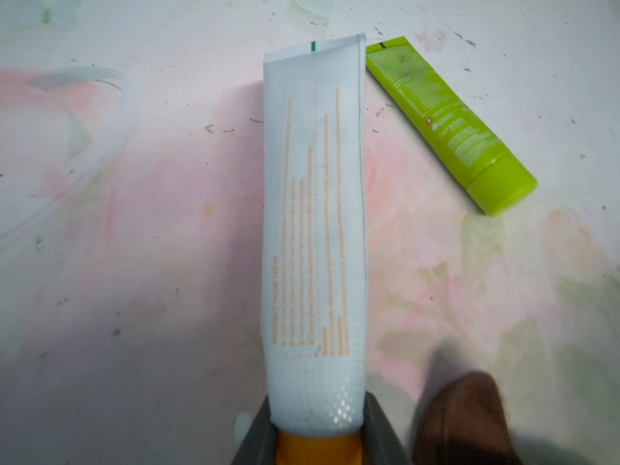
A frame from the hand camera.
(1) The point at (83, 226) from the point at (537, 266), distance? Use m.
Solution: 0.261
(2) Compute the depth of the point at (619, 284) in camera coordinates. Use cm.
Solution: 15.5
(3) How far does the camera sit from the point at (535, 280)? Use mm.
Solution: 150
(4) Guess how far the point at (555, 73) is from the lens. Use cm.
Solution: 22.3
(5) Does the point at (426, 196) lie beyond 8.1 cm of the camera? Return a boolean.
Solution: true
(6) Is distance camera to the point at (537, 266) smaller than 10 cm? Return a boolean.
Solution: false
